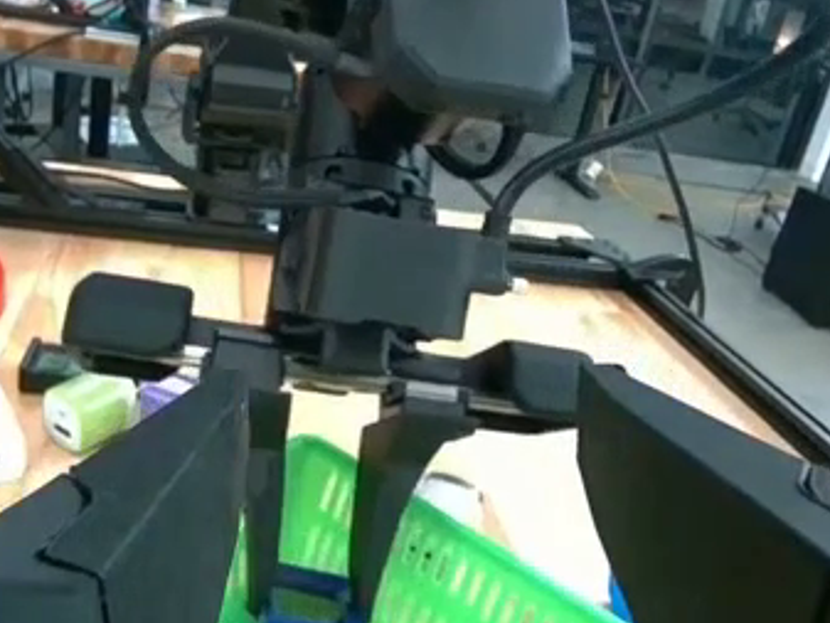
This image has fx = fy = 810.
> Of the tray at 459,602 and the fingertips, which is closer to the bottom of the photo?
The tray at 459,602
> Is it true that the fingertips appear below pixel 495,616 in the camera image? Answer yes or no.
No
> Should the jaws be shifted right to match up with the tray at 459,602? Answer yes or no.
Yes
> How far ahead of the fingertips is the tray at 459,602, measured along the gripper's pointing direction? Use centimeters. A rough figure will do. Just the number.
13
